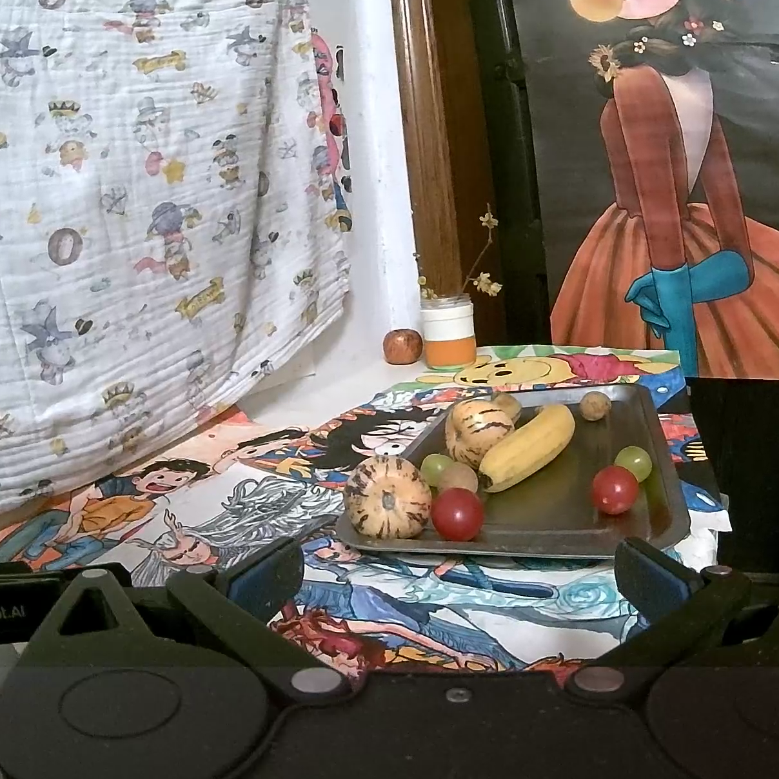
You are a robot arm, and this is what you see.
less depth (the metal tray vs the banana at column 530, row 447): The metal tray
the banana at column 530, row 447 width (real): 32 mm
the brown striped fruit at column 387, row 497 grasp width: 49 mm
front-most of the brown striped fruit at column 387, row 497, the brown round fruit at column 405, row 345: The brown striped fruit
